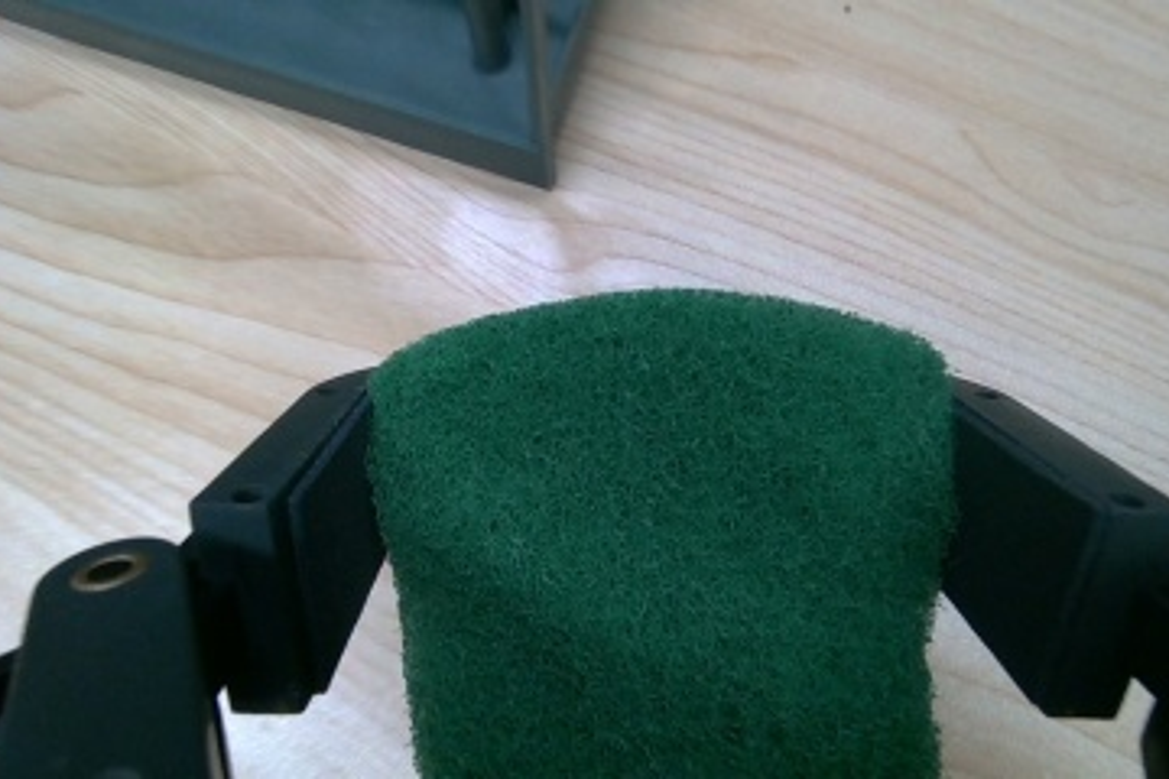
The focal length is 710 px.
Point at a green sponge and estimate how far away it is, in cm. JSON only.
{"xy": [660, 456], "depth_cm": 7.9}
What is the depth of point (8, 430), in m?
0.155
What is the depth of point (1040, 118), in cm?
17.3
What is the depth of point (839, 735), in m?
0.076
